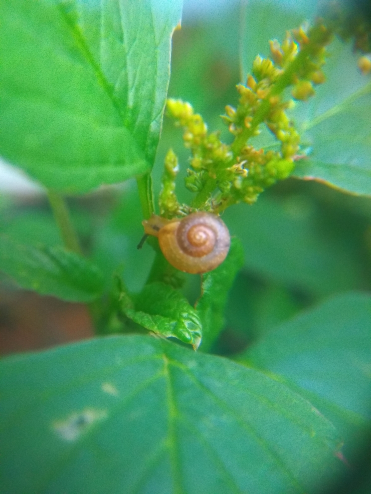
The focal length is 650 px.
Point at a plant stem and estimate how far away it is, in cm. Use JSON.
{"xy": [64, 221], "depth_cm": 11.8}
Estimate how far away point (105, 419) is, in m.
0.075
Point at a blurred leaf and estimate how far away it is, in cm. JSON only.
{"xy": [218, 293], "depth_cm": 9.6}
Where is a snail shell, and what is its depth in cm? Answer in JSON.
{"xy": [191, 241], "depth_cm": 9.1}
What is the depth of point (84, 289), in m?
0.101
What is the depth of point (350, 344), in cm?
10.8
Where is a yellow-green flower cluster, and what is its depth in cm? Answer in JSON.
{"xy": [244, 121], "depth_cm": 8.5}
